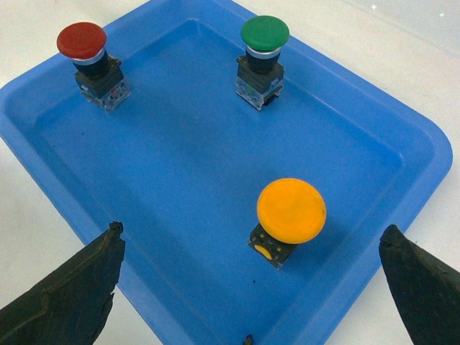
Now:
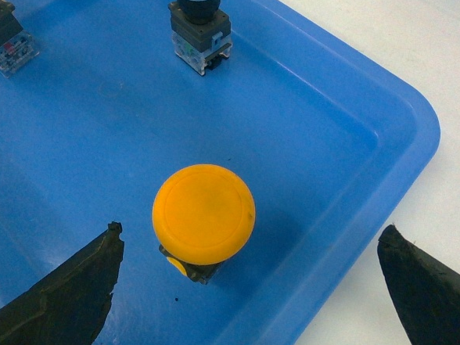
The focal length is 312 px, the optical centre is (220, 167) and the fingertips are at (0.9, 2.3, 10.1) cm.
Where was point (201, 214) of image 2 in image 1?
[291, 210]
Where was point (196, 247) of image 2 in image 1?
[290, 232]
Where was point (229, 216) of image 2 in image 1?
[310, 211]
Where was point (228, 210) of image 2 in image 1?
[309, 207]
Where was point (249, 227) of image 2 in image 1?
[323, 219]
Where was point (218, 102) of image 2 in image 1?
[274, 131]
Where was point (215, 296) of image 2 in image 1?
[283, 279]
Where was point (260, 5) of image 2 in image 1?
[304, 56]
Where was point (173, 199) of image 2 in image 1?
[272, 201]
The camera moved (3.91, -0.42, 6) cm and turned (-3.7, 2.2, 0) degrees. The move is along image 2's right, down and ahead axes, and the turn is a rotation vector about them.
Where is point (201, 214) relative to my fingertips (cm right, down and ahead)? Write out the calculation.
Match in image 1: (291, 210)
Lens distortion: small
Corrected for the turn = (291, 210) rotated by (3.7, -2.2, 0) degrees = (278, 189)
Disparity in x = 278 - 201 = 77 px
Pixels from centre = 278 - 220 = 58 px
Depth = (focal length · move right - pixels from centre · move ahead) / disparity = (312 · 3.91 - 58 · 6) / 77 = (1219.92 - 348) / 77 = 871.92 / 77 = 11.3 cm
Right of the camera = (x - centre x) · depth / focal length = (201 - 220) · 11.3 / 312 = -0.7 cm
Down from the camera = (y - centre y) · depth / focal length = (214 - 167) · 11.3 / 312 = 1.7 cm
Offset = (right, down, depth) - fingertips = (-0.7, 1.7, 11.3) - (0.9, 2.3, 10.1) = (-1.6, -0.6, 1.2) cm
Would closing now pinch that exact spot? maybe
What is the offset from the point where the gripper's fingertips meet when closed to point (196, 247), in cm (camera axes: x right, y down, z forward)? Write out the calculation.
Match in image 1: (290, 232)
Lens distortion: small
Corrected for the turn = (290, 232) rotated by (3.7, -2.2, 0) degrees = (277, 211)
Disparity in x = 277 - 196 = 81 px
Pixels from centre = 277 - 220 = 57 px
Depth = (focal length · move right - pixels from centre · move ahead) / disparity = (312 · 3.91 - 57 · 6) / 81 = (1219.92 - 342) / 81 = 877.92 / 81 = 10.8 cm
Right of the camera = (x - centre x) · depth / focal length = (196 - 220) · 10.8 / 312 = -0.8 cm
Down from the camera = (y - centre y) · depth / focal length = (247 - 167) · 10.8 / 312 = 2.8 cm
Offset = (right, down, depth) - fingertips = (-0.8, 2.8, 10.8) - (0.9, 2.3, 10.1) = (-1.7, 0.5, 0.7) cm
Would closing now pinch that exact spot? yes
